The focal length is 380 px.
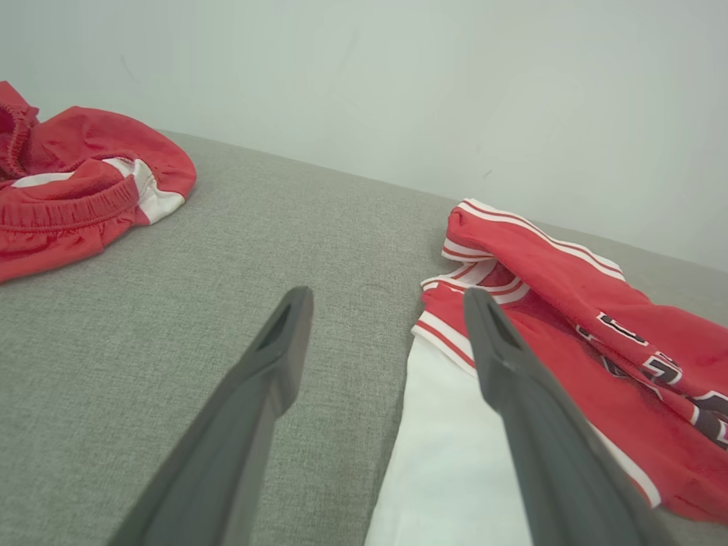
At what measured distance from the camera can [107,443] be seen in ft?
0.528

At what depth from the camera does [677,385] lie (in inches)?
8.76

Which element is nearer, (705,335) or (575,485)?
(575,485)

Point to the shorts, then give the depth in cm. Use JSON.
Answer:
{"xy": [8, 202], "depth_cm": 21.9}

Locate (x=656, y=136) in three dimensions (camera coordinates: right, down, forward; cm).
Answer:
(50.2, -23.5, 62.8)

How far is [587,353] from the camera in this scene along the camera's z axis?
0.245 meters

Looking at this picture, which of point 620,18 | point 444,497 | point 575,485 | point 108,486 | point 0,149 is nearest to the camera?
point 575,485

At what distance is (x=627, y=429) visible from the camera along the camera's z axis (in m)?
0.207

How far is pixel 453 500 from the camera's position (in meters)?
0.170

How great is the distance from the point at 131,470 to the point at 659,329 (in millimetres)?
329

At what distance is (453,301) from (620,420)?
122 mm

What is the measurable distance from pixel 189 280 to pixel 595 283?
0.302m

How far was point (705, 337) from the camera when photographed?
0.829ft

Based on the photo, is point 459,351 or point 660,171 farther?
point 660,171

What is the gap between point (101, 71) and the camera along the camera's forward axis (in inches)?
23.11

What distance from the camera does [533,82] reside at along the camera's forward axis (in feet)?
1.932

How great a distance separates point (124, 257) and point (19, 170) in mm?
127

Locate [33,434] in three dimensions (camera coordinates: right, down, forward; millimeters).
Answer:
(-143, 70, 157)
